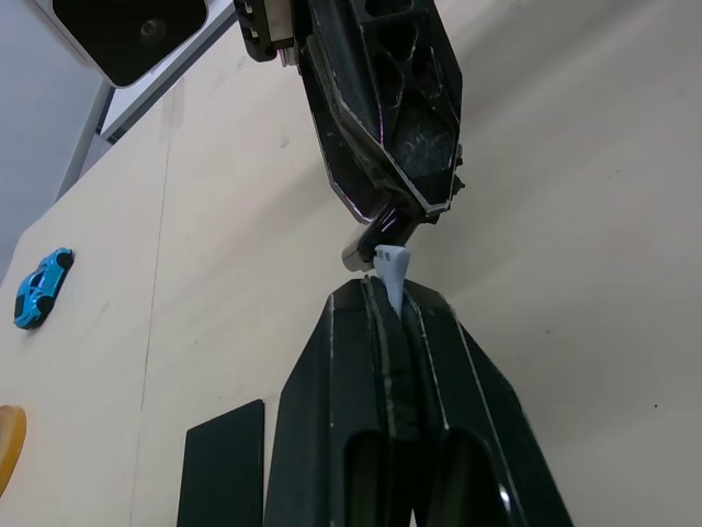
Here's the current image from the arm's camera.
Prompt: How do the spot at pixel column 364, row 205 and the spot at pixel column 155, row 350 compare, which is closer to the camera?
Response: The spot at pixel column 364, row 205 sits closer.

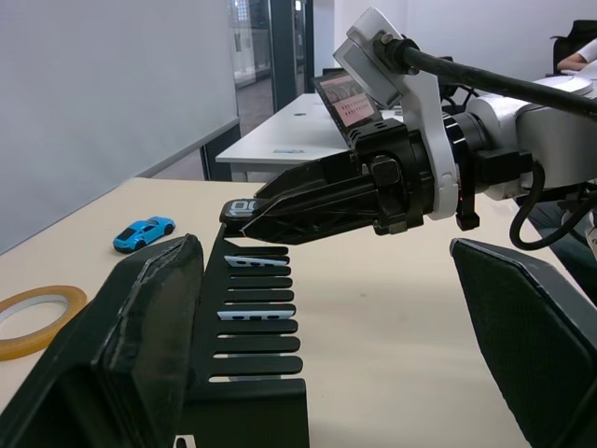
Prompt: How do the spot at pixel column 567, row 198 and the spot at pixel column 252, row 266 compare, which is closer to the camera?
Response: The spot at pixel column 252, row 266 sits closer.

